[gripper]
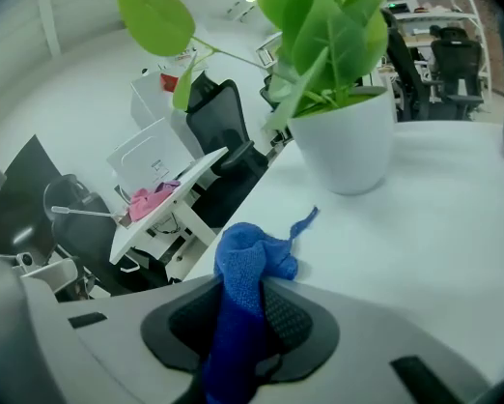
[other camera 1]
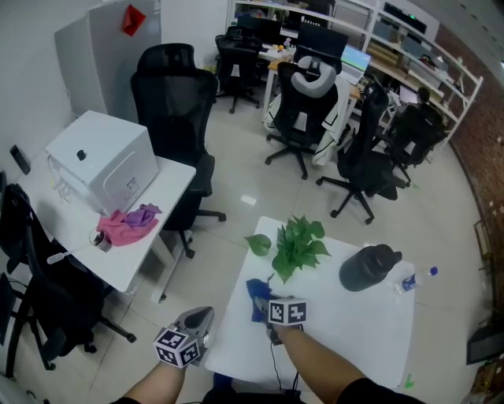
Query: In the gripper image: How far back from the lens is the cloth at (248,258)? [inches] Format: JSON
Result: {"value_in": 4.0}
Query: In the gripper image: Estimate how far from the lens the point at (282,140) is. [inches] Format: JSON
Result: {"value_in": 104.9}
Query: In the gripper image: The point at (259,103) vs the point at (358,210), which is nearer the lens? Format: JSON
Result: {"value": "point at (358,210)"}
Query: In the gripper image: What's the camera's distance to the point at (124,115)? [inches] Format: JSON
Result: {"value_in": 42.1}
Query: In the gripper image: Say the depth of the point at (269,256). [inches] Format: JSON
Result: {"value_in": 4.4}
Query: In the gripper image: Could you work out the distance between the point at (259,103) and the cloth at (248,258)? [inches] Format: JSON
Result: {"value_in": 112.9}
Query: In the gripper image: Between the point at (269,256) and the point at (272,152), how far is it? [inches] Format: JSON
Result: {"value_in": 100.2}
